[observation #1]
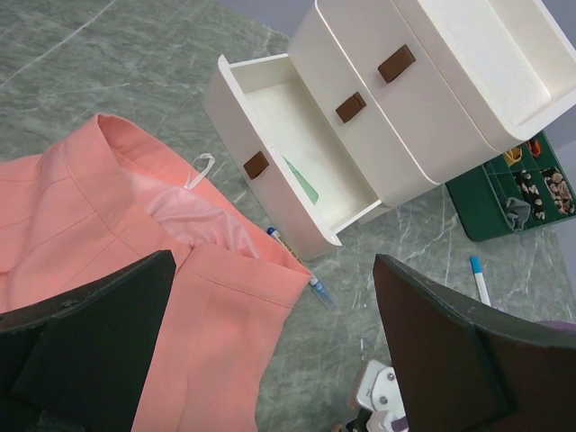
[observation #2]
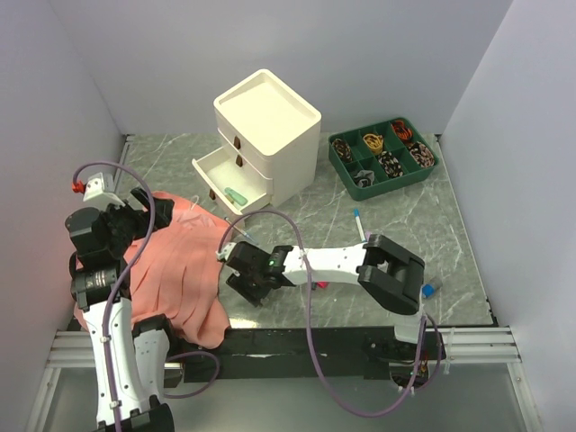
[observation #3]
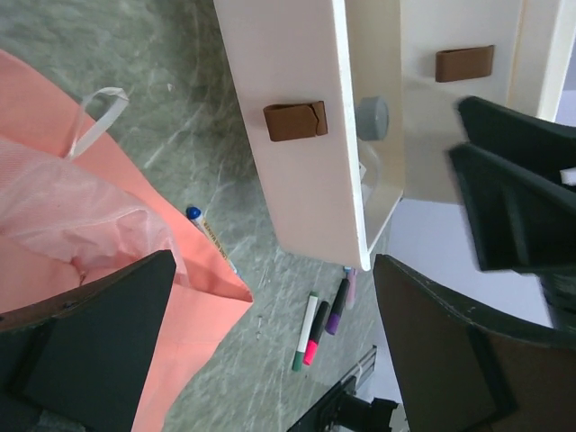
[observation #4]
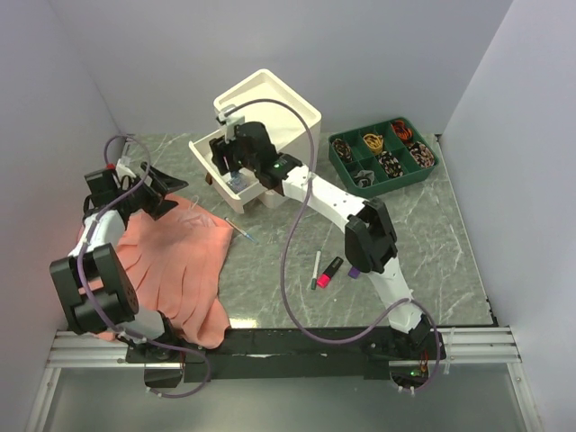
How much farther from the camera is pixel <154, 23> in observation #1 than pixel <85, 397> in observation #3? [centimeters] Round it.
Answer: 40
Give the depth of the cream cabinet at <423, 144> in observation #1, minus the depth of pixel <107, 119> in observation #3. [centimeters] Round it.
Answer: 17
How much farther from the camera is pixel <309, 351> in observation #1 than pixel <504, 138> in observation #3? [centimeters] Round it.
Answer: 20
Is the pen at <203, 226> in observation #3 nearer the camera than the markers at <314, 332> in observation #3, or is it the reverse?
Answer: pen
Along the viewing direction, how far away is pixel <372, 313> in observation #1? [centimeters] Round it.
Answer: 49
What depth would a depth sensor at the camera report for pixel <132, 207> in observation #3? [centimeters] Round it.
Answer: 23
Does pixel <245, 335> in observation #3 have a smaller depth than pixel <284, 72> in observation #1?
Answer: yep
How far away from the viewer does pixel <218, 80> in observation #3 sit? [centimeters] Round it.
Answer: 32
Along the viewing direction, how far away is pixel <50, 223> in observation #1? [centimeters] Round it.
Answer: 30
